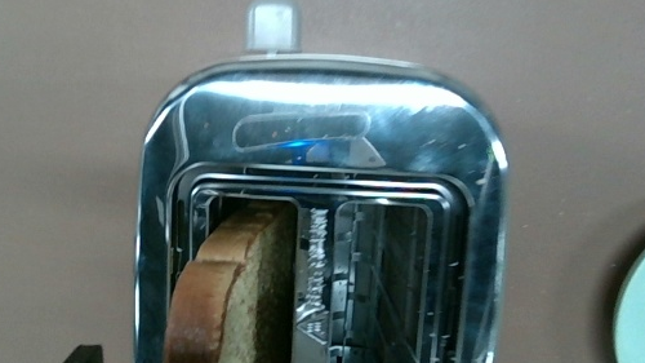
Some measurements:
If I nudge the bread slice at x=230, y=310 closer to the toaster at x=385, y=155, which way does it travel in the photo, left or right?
right
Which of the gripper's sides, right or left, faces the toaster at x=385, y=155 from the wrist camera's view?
right
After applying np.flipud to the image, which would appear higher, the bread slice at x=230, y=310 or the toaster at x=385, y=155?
the bread slice
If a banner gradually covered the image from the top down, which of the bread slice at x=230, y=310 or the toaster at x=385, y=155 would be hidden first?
the toaster
